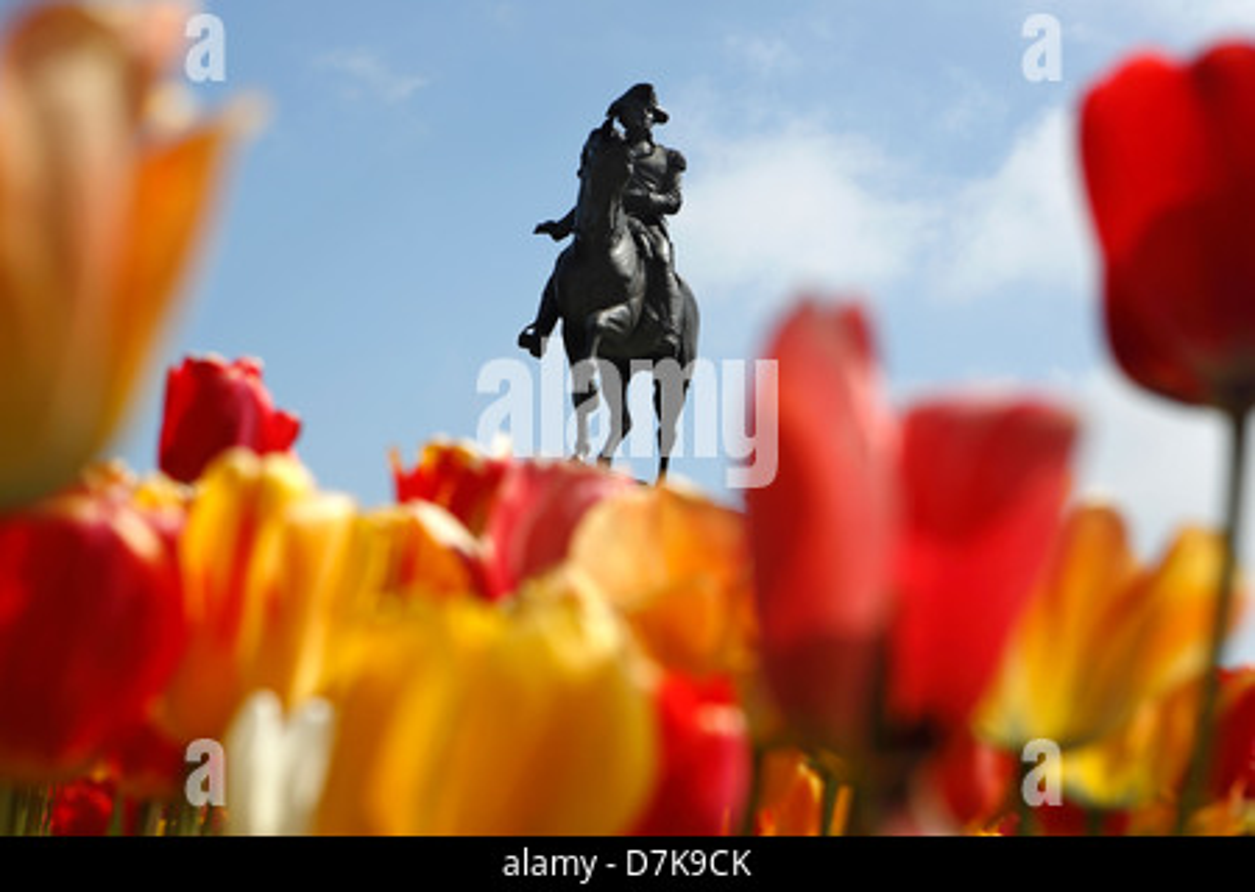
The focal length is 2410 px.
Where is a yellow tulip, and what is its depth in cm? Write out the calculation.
Pixel: (495, 720)
Endpoints: (333, 751), (651, 695)
Apparent size = √((651 − 333)² + (751 − 695)²) = 323 px
True size ≈ 5.3 cm
Distance from the camera = focal length × true size ÷ apparent size = 2410 × 5.3 ÷ 323 = 39.5 cm
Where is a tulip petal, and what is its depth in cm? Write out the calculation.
Pixel: (971, 542)
Endpoints: (927, 717), (1008, 400)
Apparent size = √((1008 − 927)² + (717 − 400)²) = 327 px
True size ≈ 5.2 cm
Distance from the camera = focal length × true size ÷ apparent size = 2410 × 5.2 ÷ 327 = 38.3 cm
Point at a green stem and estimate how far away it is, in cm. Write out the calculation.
Pixel: (1217, 628)
Endpoints: (1178, 834), (1245, 416)
Apparent size = √((1245 − 1178)² + (834 − 416)²) = 423 px
True size ≈ 7.3 cm
Distance from the camera = focal length × true size ÷ apparent size = 2410 × 7.3 ÷ 423 = 41.6 cm
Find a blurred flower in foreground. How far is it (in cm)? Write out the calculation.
Pixel: (893, 539)
Endpoints: (860, 310), (860, 751)
Apparent size = 751 − 310 = 441 px
True size ≈ 6.9 cm
Distance from the camera = focal length × true size ÷ apparent size = 2410 × 6.9 ÷ 441 = 37.7 cm
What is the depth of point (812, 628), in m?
0.378
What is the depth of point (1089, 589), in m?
0.539
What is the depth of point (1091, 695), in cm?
52.6
